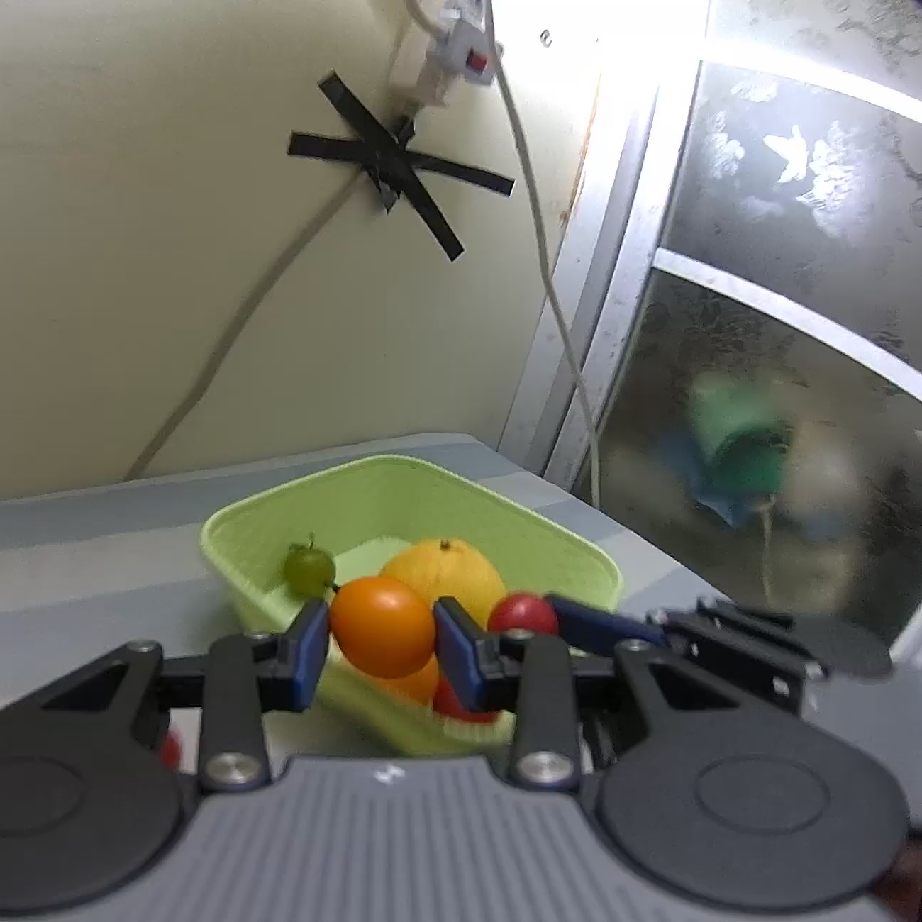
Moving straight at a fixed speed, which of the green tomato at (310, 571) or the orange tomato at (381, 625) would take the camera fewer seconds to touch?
the orange tomato
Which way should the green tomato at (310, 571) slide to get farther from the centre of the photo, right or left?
left
